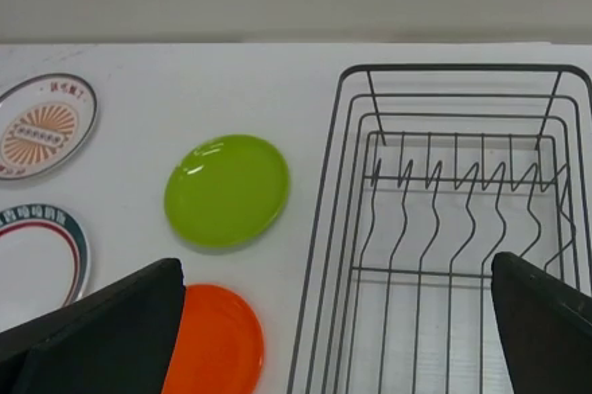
Tell me how far the end effector's fingertips are from the dish rack at x=460, y=382. Roughly is fine.
39 cm
